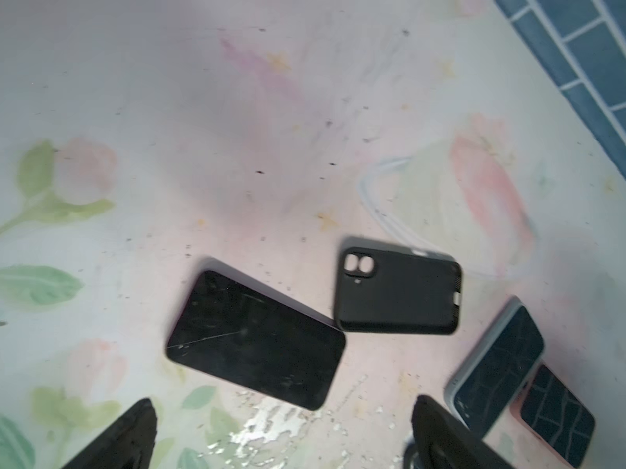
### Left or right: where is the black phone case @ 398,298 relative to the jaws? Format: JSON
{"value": "right"}

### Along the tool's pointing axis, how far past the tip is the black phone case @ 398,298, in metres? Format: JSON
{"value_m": 0.156}

